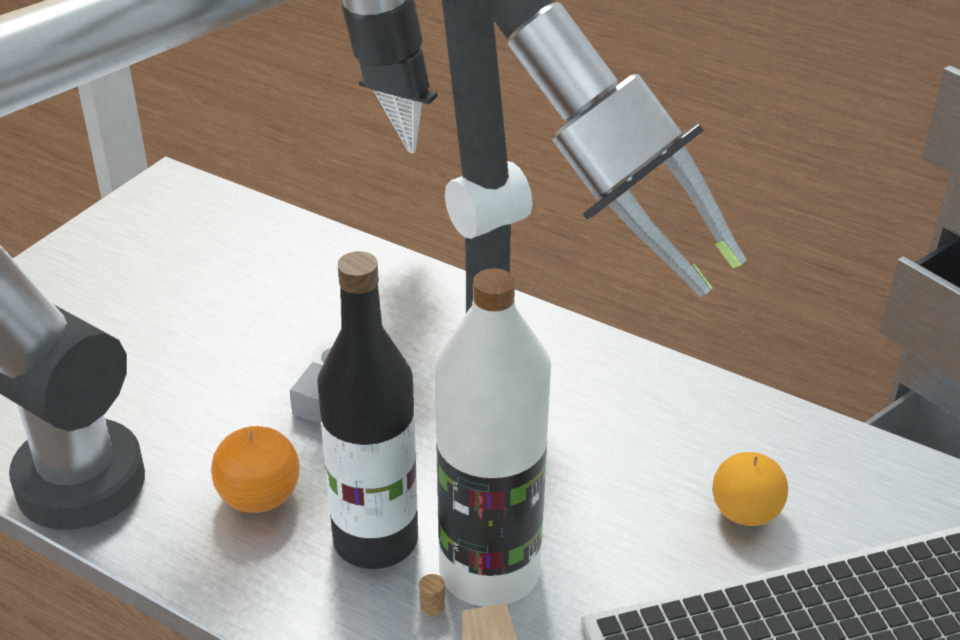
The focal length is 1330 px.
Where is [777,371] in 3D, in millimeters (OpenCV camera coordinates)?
(551, 95, 2457)

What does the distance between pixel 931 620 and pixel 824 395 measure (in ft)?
4.44

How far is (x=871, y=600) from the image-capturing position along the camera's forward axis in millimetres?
1102

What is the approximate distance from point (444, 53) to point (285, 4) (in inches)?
20.36

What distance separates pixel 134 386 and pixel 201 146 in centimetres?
181.4

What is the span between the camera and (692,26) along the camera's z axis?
3.52m

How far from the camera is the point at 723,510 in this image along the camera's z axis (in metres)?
1.17

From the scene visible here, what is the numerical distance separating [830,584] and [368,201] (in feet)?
6.26

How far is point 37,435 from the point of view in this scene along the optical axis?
113.5cm

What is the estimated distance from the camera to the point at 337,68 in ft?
10.95

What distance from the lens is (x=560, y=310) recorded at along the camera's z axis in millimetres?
1418

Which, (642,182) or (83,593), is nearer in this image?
(83,593)

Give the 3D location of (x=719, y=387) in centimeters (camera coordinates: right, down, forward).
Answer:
(23.9, 6.7, 132.5)

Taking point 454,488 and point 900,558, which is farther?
point 900,558

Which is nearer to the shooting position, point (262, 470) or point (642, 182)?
point (262, 470)

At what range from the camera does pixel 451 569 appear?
1.10m

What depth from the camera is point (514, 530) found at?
41.63 inches
